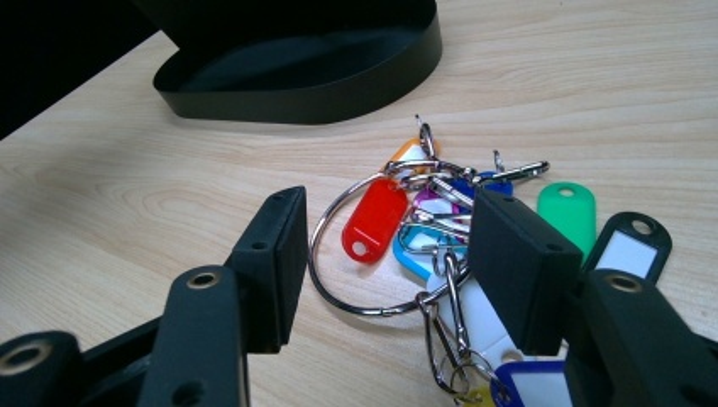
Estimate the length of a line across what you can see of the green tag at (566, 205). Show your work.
True span ≈ 3.0 cm
Opposite edges: (547, 186), (595, 234)
Span in the image = √((595 - 547)² + (234 - 186)²) = 68 px
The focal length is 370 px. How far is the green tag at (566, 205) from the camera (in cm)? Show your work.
Distance = focal length × true span / span in the image = 370 × 3.0 / 68 = 16.3 cm
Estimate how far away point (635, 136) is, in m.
0.174
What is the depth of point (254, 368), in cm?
15.4
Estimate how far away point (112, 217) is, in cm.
26.9
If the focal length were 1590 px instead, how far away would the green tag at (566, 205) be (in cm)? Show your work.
Distance = focal length × true span / span in the image = 1590 × 3.0 / 68 = 70.1 cm
